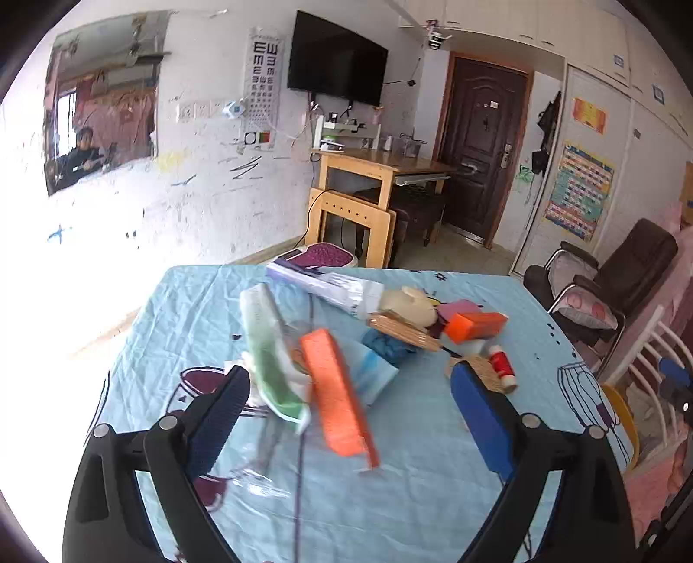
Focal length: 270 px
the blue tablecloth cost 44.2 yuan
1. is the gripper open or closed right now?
it's open, with its two jaws spread apart.
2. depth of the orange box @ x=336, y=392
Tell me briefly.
About 0.18 meters.
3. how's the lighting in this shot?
bright, with the left wall washed out
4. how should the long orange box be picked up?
grip gently across its narrow sides
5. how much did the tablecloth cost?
44.2 yuan
